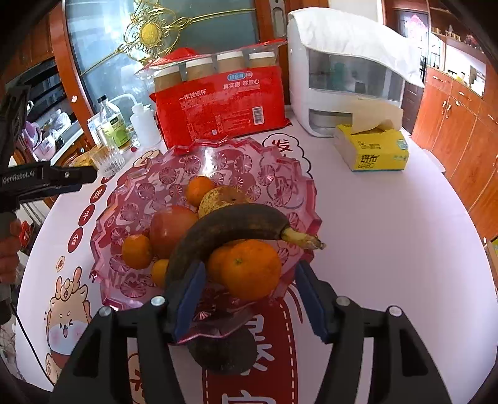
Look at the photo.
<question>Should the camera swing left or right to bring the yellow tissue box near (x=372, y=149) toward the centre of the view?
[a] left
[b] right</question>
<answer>b</answer>
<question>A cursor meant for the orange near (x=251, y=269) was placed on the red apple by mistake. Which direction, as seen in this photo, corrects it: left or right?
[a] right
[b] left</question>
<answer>a</answer>
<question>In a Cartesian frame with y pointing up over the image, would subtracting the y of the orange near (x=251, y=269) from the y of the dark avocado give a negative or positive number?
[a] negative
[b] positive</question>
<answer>a</answer>
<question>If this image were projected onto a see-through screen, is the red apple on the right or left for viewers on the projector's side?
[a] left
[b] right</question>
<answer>a</answer>
